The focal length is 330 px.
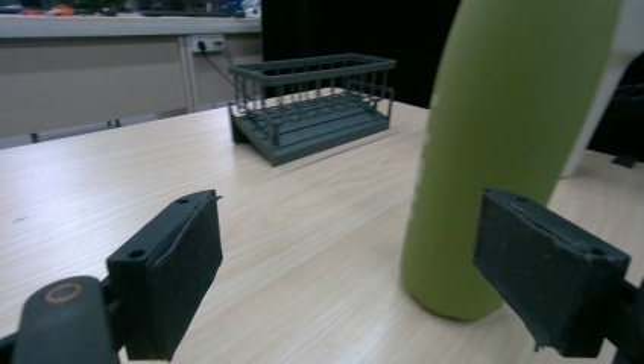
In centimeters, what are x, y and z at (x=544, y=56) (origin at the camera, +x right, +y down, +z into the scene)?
(8.7, -4.9, 12.8)

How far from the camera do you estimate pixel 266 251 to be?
25.6 centimetres

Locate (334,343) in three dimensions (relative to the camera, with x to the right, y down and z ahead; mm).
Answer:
(7, 92, 187)

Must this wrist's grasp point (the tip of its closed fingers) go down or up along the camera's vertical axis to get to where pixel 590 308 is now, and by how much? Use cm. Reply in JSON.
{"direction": "down", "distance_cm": 1.7}

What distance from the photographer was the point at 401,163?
0.414 meters

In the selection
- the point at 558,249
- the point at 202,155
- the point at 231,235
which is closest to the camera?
the point at 558,249

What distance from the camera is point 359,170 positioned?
391mm

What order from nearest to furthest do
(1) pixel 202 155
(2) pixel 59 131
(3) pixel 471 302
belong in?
(3) pixel 471 302 → (1) pixel 202 155 → (2) pixel 59 131

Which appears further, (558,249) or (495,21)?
(495,21)

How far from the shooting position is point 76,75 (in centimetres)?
134.7

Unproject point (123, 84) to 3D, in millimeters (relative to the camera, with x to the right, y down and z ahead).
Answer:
(-896, -444, 1480)

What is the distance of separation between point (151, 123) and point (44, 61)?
1.159 meters

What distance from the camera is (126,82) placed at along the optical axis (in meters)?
1.482

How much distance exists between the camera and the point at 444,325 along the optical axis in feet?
0.659

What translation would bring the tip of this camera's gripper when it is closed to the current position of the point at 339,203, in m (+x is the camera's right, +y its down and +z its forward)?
(0.007, 0.014, 0.209)

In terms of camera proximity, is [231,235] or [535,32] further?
[231,235]

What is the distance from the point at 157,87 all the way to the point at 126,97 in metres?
0.145

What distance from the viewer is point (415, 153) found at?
442 mm

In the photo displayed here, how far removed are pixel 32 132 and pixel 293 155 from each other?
1.477 metres

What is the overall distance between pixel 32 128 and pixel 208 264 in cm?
169.4

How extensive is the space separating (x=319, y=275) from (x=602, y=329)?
183 mm

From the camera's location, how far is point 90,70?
1.372 m

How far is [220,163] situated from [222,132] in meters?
0.113

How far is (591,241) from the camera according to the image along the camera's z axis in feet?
0.214

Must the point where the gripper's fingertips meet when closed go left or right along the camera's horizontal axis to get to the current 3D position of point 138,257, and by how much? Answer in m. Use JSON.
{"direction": "left", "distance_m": 0.046}

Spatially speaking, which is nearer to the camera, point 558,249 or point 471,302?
point 558,249

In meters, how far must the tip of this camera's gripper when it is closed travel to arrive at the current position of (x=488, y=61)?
0.087
